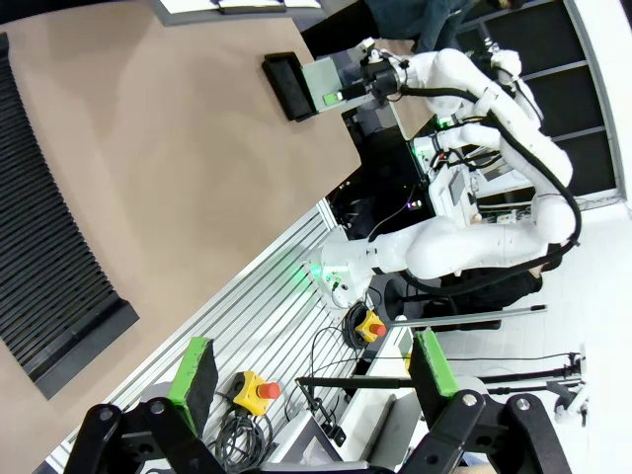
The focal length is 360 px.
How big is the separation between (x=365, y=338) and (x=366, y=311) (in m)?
0.097

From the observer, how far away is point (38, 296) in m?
0.352

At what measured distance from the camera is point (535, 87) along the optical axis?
371.1cm

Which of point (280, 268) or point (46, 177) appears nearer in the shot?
point (46, 177)

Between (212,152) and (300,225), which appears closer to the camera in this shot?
(212,152)

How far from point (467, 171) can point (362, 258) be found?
7.341ft

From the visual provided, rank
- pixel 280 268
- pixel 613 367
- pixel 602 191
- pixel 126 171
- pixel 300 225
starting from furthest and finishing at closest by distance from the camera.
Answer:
1. pixel 602 191
2. pixel 613 367
3. pixel 300 225
4. pixel 280 268
5. pixel 126 171

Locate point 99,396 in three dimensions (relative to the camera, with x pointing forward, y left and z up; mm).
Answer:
(406, 303, -215)

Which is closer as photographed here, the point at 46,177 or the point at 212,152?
the point at 46,177

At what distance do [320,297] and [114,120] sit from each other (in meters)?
0.759

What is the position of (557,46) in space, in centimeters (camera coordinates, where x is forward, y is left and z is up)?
(327.1, -303.2, 245.7)

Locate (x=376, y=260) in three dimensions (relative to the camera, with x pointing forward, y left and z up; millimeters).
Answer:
(990, -170, -49)

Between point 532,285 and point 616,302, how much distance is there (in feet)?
4.589

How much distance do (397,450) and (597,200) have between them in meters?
4.808

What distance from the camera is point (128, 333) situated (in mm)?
466

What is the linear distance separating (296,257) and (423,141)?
1.280 metres

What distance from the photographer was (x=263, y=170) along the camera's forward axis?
752 millimetres

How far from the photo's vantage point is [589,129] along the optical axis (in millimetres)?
3569

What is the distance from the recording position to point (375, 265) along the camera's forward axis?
99.9 centimetres

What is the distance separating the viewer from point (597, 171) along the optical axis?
12.358 feet

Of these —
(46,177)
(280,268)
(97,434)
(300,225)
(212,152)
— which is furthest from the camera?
(300,225)

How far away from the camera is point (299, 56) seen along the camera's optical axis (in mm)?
941

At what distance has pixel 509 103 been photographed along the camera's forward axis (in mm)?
692
